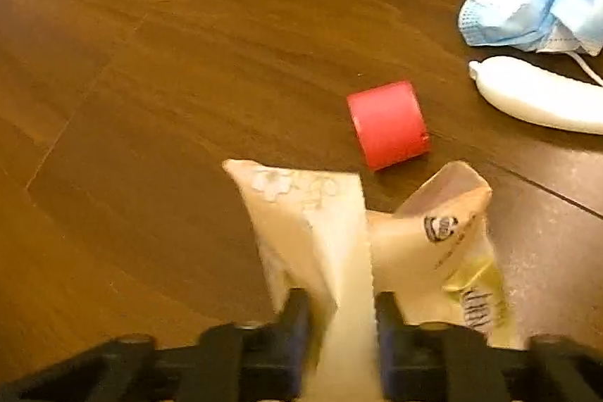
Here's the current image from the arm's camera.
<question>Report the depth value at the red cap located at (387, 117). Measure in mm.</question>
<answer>The depth is 213 mm.</answer>
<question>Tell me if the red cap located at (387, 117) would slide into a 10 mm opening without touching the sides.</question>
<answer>No</answer>
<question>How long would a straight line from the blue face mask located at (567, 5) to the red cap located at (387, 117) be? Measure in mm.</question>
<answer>Approximately 90 mm.</answer>
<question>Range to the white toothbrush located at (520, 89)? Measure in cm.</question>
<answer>I'd say 21.8 cm.</answer>
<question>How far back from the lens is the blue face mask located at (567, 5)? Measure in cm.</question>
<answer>19.6 cm.</answer>
